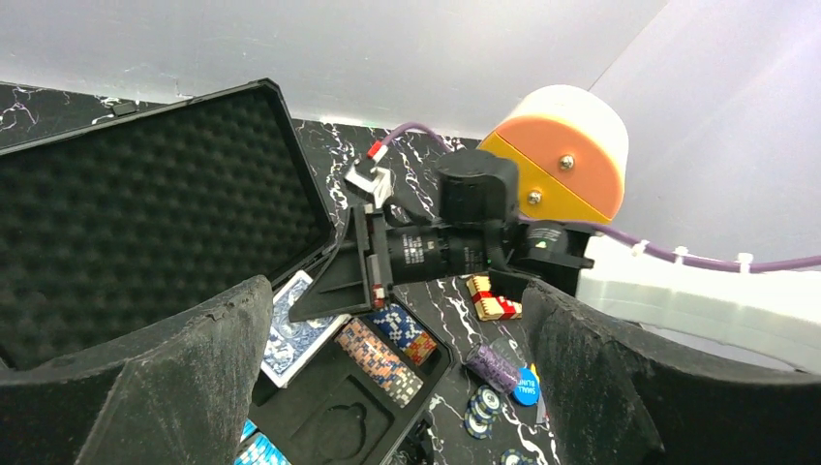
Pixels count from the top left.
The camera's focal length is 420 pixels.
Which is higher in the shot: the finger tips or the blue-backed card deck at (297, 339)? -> The finger tips.
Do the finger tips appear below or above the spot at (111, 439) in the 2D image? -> Above.
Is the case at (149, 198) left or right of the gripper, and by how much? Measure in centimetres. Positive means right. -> -23.5
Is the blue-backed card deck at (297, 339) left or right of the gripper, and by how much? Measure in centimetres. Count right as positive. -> -9.7
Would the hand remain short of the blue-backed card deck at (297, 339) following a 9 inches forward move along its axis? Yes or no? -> No.
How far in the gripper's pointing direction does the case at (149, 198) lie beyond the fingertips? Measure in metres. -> 0.194
